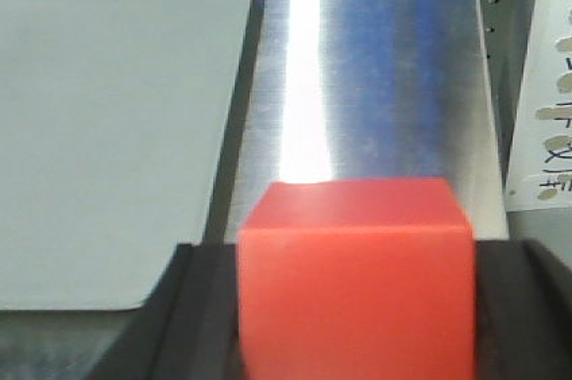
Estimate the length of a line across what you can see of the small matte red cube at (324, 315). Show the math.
Physical size ≈ 3.2 cm
Opposite edges: (239, 316), (474, 314)
Size in the image = √((474 − 239)² + (316 − 314)²) = 235 px
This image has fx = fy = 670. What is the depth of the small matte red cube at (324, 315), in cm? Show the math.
Depth = focal length × physical size / size in the image = 670 × 3.2 / 235 = 9.1 cm
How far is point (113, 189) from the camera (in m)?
0.313
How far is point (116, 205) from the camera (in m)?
0.307
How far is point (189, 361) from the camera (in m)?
0.083
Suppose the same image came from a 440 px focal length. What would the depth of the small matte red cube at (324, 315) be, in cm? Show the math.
Depth = focal length × physical size / size in the image = 440 × 3.2 / 235 = 6.0 cm
